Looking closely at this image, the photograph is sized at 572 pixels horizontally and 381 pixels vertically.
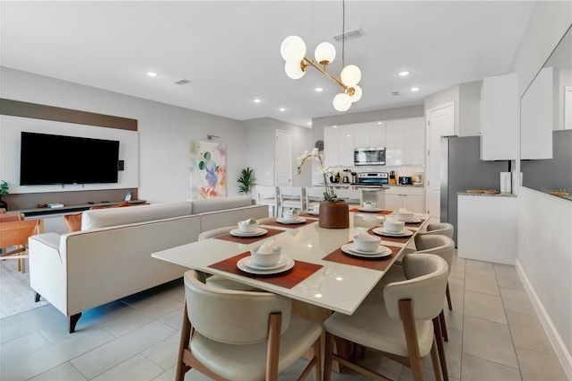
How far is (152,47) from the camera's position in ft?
10.8

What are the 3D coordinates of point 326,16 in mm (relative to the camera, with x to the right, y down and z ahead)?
(396, -1690, 2673)

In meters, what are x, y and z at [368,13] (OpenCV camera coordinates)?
(0.79, -1.69, 2.63)

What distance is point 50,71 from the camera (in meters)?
4.01

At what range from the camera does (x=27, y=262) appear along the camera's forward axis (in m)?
3.59

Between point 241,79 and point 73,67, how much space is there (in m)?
2.36

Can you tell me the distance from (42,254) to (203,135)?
4.84m

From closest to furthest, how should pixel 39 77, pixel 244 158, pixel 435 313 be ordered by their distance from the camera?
1. pixel 435 313
2. pixel 39 77
3. pixel 244 158

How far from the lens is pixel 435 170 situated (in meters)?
5.17

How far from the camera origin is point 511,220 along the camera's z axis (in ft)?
11.2

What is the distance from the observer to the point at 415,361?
111 cm

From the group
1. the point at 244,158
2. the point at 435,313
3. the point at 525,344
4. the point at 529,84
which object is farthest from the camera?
the point at 244,158

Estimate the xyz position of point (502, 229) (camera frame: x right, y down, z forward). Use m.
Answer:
(2.74, 0.49, 3.48)

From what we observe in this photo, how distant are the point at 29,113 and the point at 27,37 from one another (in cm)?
151

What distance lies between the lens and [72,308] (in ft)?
6.59

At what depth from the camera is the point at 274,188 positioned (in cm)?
512

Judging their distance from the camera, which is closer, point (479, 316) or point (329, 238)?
point (329, 238)

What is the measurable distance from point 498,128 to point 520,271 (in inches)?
67.3

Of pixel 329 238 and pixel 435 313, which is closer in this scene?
pixel 435 313

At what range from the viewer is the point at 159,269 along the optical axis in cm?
255

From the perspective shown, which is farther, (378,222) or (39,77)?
(39,77)

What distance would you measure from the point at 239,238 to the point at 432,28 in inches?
117

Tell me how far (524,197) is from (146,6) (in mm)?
4248
